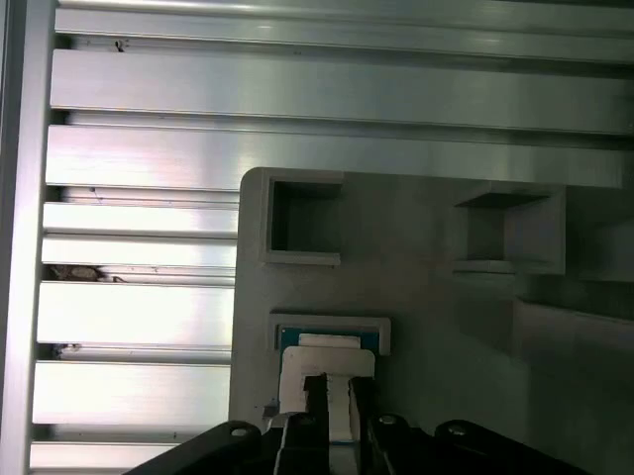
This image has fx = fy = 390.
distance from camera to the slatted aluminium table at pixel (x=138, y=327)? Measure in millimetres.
Maybe 197 mm.
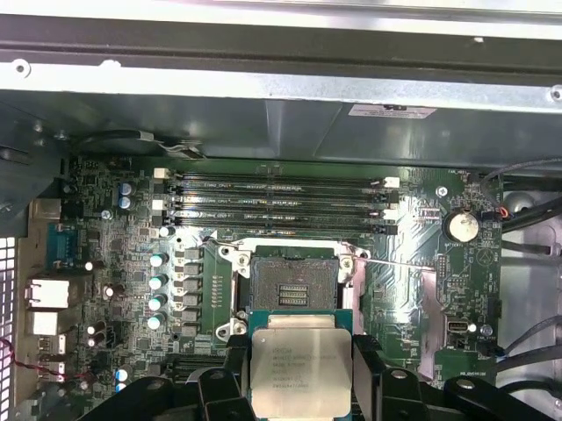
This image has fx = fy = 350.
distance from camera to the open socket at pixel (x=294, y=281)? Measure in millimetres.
Maybe 236 mm.
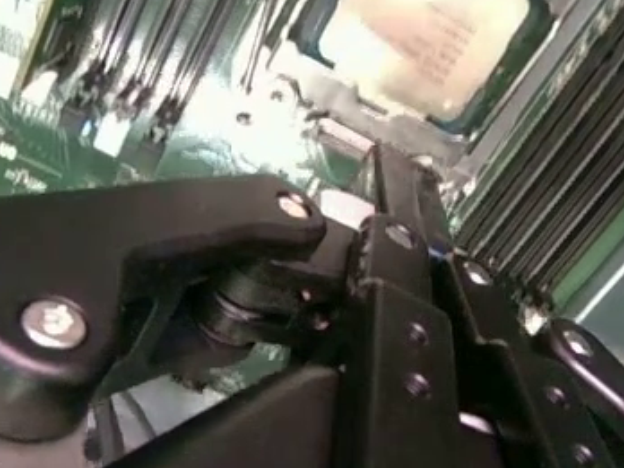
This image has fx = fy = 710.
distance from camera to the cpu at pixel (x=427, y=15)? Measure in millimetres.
Maybe 178 mm.
